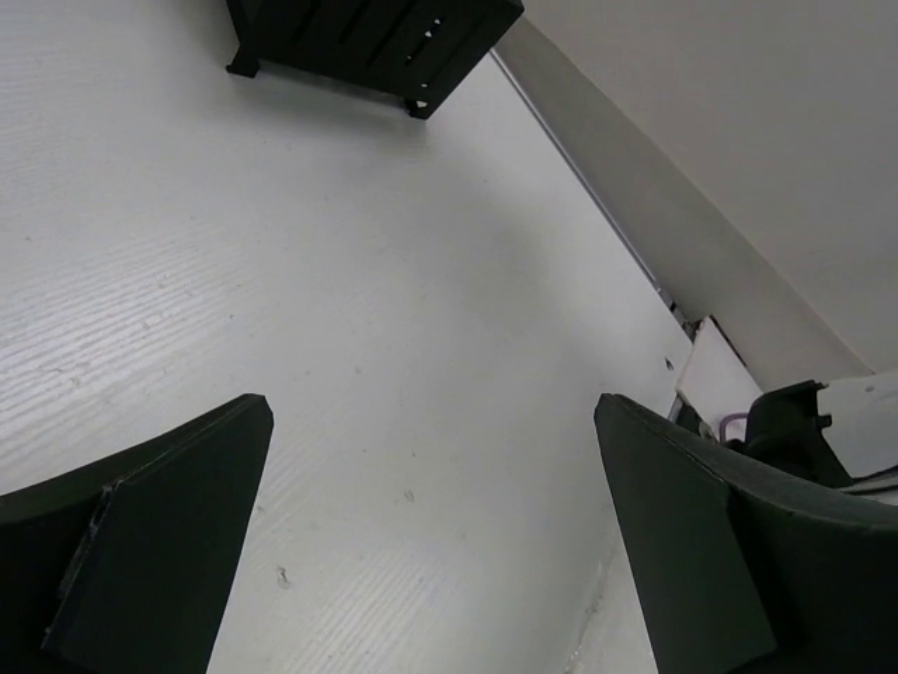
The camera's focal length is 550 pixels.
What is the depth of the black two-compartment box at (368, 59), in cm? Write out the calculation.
True size ≈ 19.1 cm
Edges: (233, 59), (479, 59)
Size in the image = 479 - 233 = 246 px
Depth = focal length × true size / size in the image = 550 × 19.1 / 246 = 42.7 cm
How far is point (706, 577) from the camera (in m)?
0.09
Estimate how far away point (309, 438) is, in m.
0.31
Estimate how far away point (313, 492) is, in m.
0.30
